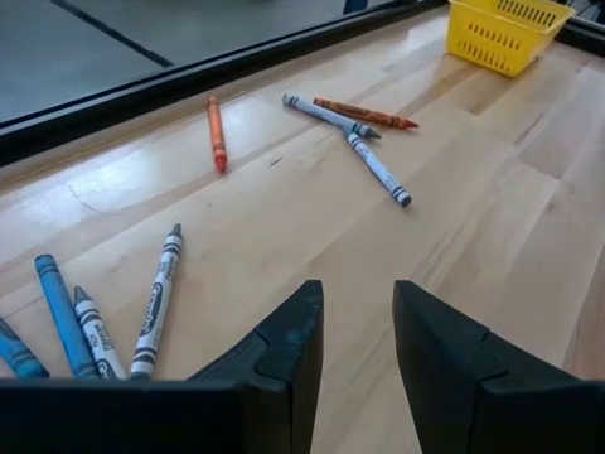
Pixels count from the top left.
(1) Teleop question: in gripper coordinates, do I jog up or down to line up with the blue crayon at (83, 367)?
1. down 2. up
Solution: 1
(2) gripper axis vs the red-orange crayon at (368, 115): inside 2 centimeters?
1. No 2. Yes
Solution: 1
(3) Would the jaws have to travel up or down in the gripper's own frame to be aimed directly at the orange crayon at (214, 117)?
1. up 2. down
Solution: 1
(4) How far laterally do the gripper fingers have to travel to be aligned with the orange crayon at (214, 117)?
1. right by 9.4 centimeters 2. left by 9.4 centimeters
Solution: 2
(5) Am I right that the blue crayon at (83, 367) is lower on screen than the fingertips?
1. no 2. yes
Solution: 2
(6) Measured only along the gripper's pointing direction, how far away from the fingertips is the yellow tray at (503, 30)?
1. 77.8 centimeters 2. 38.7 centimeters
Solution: 2
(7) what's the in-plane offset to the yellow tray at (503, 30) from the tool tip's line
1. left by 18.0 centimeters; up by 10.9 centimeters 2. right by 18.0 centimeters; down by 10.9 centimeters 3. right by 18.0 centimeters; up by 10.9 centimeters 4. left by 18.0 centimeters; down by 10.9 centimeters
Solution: 3
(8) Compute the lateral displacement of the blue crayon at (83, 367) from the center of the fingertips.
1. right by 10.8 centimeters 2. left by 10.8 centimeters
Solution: 2
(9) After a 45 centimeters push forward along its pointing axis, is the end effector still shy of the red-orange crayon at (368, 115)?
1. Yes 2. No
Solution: 2
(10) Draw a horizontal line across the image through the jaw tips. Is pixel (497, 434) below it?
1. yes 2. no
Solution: 1
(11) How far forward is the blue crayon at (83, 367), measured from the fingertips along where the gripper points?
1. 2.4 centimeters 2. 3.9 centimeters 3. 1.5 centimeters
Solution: 2
